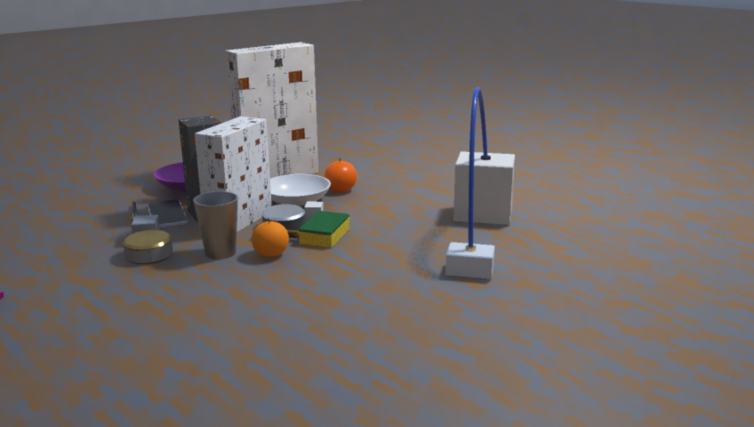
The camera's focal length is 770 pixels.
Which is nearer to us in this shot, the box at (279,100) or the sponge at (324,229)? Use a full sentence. Measured from the camera, the closer of the box at (279,100) and the sponge at (324,229) is the sponge.
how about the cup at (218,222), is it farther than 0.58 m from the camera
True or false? true
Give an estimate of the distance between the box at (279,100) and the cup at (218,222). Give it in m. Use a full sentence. The straight-line distance between the box at (279,100) and the cup at (218,222) is 0.48 m.
